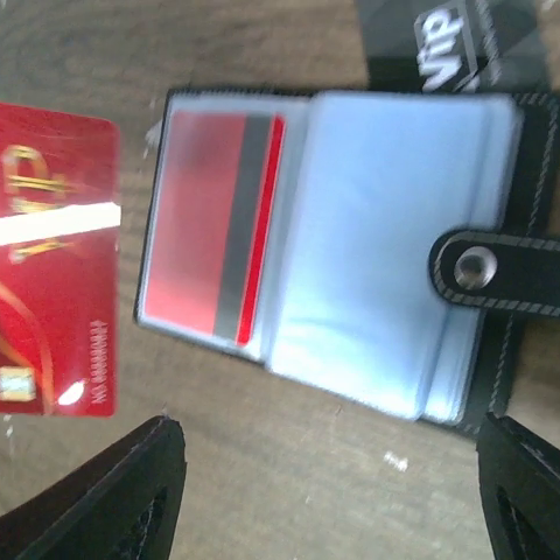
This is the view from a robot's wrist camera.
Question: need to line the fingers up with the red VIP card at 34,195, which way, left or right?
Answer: Pretty sure it's left.

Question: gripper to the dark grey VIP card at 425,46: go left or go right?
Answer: Going by the photo, right.

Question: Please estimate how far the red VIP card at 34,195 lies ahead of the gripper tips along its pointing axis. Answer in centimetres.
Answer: Something like 3.5 centimeters.

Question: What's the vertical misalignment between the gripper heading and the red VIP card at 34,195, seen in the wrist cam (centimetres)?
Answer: 4.4 centimeters up in the tool frame.

